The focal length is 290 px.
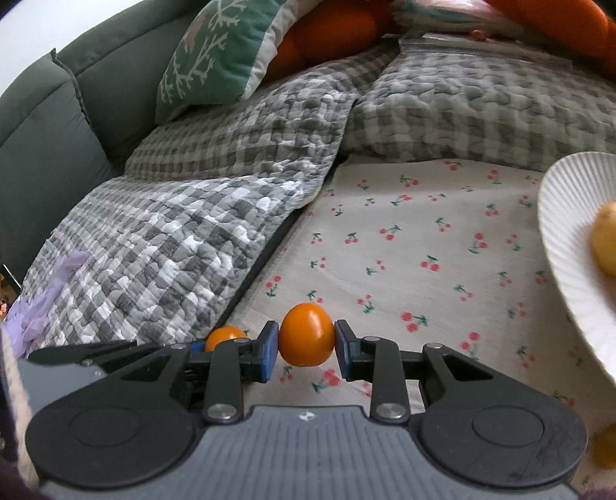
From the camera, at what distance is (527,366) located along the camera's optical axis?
121 mm

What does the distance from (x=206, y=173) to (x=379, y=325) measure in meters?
0.29

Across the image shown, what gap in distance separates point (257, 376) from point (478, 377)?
7.2 centimetres

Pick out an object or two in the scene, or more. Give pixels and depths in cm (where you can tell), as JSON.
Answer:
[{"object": "dark sofa", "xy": [46, 135]}, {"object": "cherry-print cloth", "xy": [416, 250], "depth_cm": 19.9}, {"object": "green cushion", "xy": [220, 58], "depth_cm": 28.3}]

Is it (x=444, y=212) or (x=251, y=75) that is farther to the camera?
(x=251, y=75)

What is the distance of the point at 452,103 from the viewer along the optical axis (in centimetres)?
20.6

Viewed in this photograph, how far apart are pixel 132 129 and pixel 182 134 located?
0.743 feet

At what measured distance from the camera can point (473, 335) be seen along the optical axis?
0.15m

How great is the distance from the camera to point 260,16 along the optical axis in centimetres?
26.3

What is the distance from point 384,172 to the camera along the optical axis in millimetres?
258

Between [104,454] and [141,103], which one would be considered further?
[141,103]

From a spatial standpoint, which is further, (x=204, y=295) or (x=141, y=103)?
(x=141, y=103)

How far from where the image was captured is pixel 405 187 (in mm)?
238

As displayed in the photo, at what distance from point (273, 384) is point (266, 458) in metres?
0.14

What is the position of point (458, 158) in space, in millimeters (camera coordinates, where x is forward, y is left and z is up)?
(231, -145, 98)

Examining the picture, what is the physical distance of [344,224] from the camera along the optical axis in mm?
239

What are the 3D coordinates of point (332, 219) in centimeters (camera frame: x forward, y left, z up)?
(24.8, -2.3, 3.7)

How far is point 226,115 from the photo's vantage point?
1.167 ft
